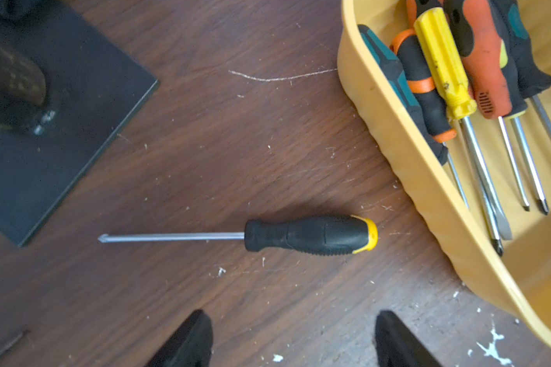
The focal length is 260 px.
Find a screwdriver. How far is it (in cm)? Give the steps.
Location: (321, 235)
Endpoints: (102, 235), (377, 235)
Span in the image = 377 - 102 = 275 px
Actual span ≈ 18.6 cm
Distance from the camera = focal length · actual span / span in the image = 260 · 18.6 / 275 = 17.6 cm
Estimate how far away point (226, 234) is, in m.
0.179
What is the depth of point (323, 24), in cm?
21.3
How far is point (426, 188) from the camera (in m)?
0.154
